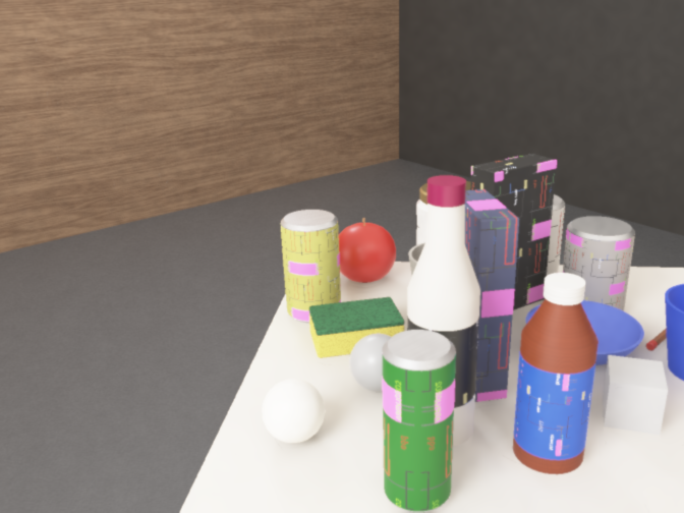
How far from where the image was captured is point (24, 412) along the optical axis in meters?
2.146

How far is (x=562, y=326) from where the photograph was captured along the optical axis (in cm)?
50.9

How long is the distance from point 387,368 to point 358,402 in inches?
7.28

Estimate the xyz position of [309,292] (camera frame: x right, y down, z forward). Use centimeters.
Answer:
(-3.7, 4.2, 78.6)

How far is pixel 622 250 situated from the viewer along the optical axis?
0.739 metres

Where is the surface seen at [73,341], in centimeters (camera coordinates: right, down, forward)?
(-98.9, 31.4, 255.3)

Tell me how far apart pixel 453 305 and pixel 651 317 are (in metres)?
0.378

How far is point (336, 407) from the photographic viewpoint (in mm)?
648

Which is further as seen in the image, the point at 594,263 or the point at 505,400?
the point at 594,263

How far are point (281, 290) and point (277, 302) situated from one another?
115mm

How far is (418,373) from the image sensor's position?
46.5 centimetres

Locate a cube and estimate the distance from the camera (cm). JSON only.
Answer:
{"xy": [634, 394], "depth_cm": 58.3}

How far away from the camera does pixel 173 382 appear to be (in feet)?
7.452

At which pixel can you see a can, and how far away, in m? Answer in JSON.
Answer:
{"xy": [417, 419], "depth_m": 0.480}

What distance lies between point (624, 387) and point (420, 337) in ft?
0.703

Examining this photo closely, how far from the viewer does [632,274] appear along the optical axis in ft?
2.954

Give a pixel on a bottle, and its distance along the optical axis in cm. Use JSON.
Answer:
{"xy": [555, 380], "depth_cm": 51.6}

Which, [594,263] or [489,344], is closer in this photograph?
[489,344]

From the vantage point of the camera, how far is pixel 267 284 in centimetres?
295.7

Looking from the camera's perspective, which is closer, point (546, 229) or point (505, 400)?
point (505, 400)
